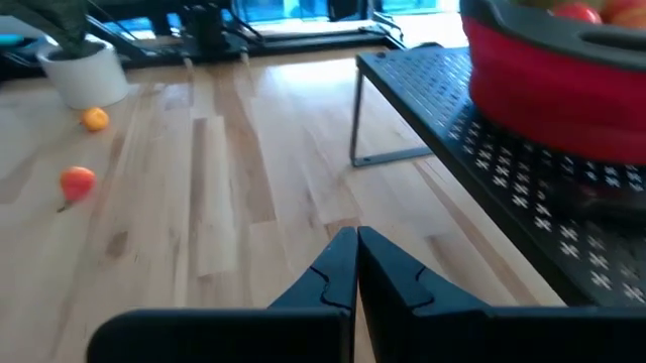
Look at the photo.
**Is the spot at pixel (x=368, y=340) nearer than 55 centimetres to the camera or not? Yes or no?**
Yes.

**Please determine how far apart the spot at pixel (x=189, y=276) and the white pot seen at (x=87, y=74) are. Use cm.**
38.4

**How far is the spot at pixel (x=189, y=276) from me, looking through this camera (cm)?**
28.6

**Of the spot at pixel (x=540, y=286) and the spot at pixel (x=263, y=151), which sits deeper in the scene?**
spot at pixel (x=263, y=151)

